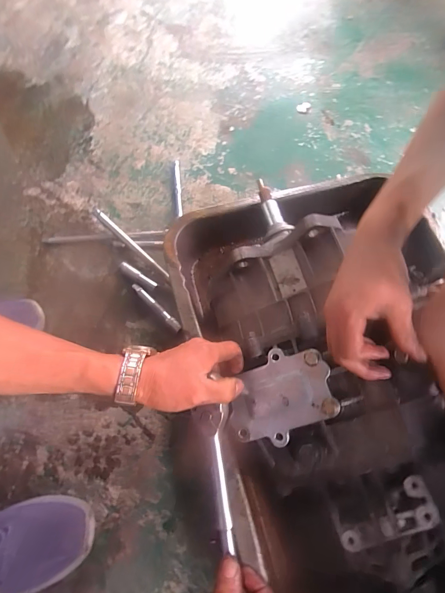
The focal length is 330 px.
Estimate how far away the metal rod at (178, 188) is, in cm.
68.5
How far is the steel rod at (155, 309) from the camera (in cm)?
57.9
